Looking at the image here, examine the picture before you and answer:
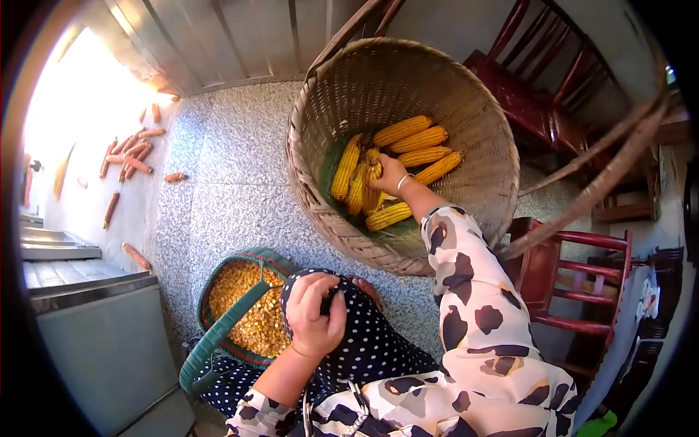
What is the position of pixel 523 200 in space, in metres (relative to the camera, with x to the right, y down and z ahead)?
(0.787, -0.058, 0.885)

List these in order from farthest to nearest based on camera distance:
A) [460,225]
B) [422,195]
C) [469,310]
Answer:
[422,195] → [460,225] → [469,310]

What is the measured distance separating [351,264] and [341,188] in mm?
244

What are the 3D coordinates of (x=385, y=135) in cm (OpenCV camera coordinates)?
(7.3, -24.3, 67.8)

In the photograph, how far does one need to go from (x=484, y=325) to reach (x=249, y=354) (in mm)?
558

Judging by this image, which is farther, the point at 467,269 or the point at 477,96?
the point at 477,96

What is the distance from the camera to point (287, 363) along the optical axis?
0.234m

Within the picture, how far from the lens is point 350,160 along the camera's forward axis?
678 millimetres

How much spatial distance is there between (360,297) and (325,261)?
371mm

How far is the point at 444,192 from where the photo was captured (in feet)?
2.188

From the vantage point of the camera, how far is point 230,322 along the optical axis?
23.2 cm

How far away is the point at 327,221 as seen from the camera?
314 mm

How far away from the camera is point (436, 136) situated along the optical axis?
61.1cm

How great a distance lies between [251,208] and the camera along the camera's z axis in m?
0.668

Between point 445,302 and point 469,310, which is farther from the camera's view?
point 445,302

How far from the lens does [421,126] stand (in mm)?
614

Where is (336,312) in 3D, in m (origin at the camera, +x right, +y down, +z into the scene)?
(-0.032, 0.124, 0.258)

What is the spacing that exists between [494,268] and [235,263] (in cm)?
53.8

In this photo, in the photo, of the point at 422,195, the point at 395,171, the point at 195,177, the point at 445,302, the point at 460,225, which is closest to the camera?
the point at 445,302

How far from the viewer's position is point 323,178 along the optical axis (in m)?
0.677

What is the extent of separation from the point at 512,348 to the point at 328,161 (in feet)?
2.153

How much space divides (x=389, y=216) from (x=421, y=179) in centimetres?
16.2

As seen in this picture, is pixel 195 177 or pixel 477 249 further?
pixel 195 177
